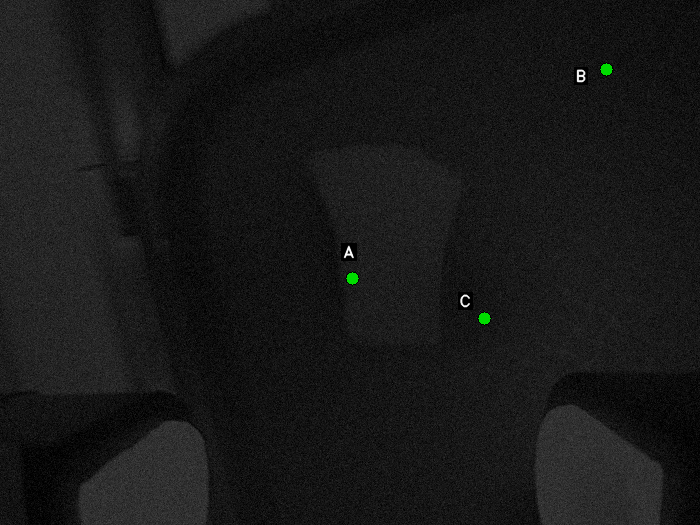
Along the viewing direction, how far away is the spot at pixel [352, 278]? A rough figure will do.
17 centimetres.

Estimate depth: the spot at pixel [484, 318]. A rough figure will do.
16 centimetres.

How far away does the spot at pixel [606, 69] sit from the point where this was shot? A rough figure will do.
16 centimetres.

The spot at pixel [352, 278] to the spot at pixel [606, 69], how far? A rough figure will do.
12 centimetres.

